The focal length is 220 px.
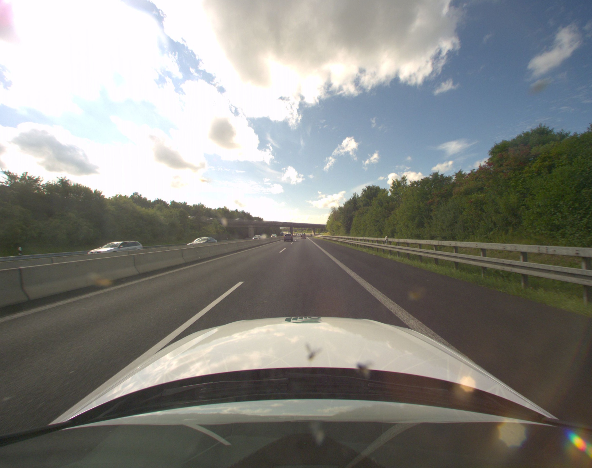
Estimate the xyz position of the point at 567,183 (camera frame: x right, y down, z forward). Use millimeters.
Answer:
(9141, -1646, 7571)

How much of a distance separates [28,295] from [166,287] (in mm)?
2865

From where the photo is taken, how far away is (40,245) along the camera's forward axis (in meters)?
23.4

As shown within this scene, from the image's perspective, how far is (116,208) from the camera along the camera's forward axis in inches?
1427

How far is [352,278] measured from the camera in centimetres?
751

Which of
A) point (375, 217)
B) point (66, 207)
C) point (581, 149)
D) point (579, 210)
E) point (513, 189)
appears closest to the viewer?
point (579, 210)

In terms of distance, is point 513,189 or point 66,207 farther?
point 66,207

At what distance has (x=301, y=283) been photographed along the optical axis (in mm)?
6869

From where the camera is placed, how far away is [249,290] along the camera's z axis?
6240 mm

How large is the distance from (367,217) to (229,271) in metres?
25.1

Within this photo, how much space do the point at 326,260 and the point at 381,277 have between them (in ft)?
17.1

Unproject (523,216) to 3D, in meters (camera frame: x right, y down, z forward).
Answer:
(9.11, -0.67, 9.03)

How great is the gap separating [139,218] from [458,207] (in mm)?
47707

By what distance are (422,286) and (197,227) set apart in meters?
65.9

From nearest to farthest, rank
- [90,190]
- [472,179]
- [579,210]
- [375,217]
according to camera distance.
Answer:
[579,210] < [472,179] < [375,217] < [90,190]

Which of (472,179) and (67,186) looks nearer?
(472,179)

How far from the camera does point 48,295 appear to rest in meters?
5.71

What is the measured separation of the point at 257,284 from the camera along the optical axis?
684 centimetres

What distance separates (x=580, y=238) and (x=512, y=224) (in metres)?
2.89

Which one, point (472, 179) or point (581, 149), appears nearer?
point (581, 149)

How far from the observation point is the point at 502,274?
712cm

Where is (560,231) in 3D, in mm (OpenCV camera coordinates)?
(9218, -40, 7847)

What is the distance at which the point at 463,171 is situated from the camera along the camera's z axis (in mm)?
17560
